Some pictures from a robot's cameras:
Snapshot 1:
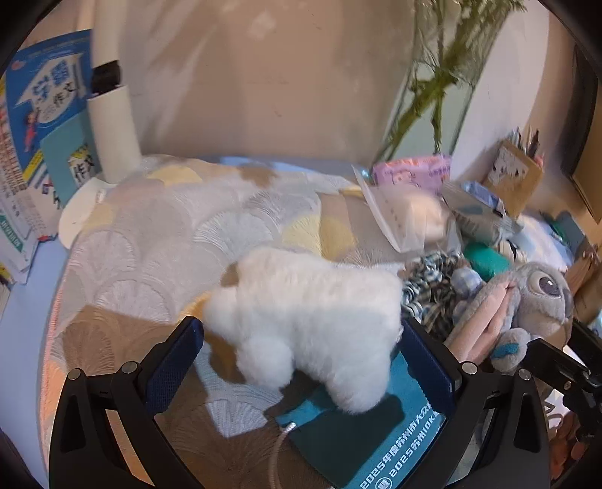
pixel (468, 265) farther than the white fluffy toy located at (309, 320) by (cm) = 5.2
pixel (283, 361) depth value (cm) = 8.5
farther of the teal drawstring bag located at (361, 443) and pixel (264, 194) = pixel (264, 194)
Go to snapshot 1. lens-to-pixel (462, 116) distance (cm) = 23.4
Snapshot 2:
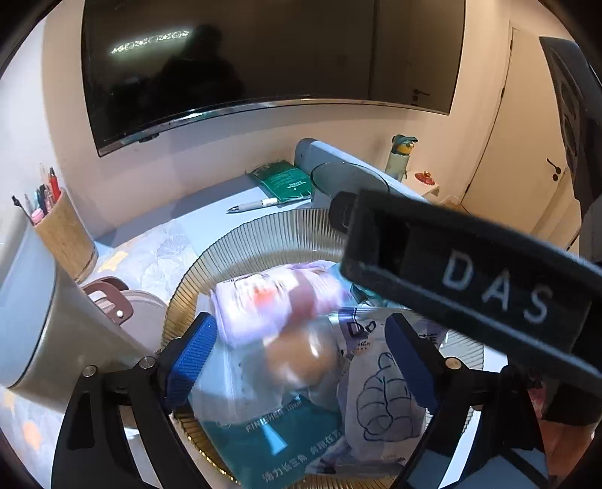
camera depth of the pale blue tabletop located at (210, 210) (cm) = 35.6
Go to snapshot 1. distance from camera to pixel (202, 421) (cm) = 8.3
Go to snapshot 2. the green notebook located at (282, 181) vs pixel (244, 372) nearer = pixel (244, 372)
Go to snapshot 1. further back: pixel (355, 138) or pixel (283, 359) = pixel (355, 138)
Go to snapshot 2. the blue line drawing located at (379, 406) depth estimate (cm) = 9.8
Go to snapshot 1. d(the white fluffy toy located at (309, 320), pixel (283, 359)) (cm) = 1.9
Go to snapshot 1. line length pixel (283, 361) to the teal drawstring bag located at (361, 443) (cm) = 5.6
